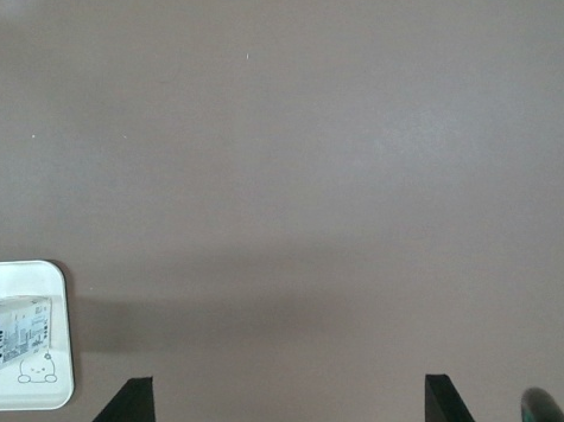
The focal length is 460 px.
The camera depth at the tray near [8, 275] is 27 inches.
The vector from point [452, 309] to point [449, 276] has a length of 2 inches.
The distance from the camera to point [289, 247] comes out to 25 inches.
Measured from the camera, point [449, 276] is 24 inches away.
Point [208, 288] appears at a camera distance of 26 inches.
The photo places point [546, 172] at a depth of 23 inches.
Taking depth into account, the tray near [8, 275] and point [208, 288] are 12 inches apart.
From point [546, 172] to point [125, 345] it is 25 inches.
